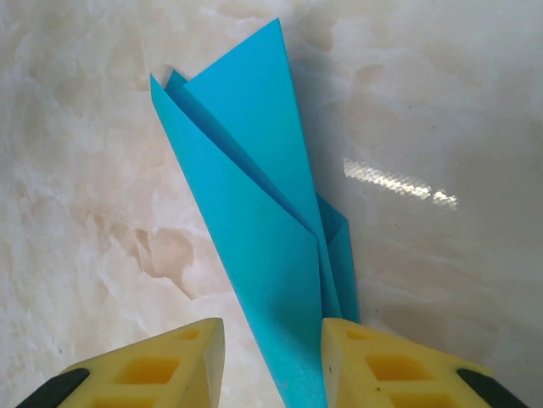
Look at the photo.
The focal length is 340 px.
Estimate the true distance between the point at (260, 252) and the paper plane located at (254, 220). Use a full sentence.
The distance of the point at (260, 252) from the paper plane located at (254, 220) is about 10mm.
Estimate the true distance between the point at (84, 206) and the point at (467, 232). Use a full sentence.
The distance of the point at (84, 206) from the point at (467, 232) is about 182mm.
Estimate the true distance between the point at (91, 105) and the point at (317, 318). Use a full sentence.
The distance of the point at (91, 105) from the point at (317, 318) is about 156mm.
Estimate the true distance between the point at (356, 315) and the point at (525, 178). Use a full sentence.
The distance of the point at (356, 315) from the point at (525, 178) is about 59mm.
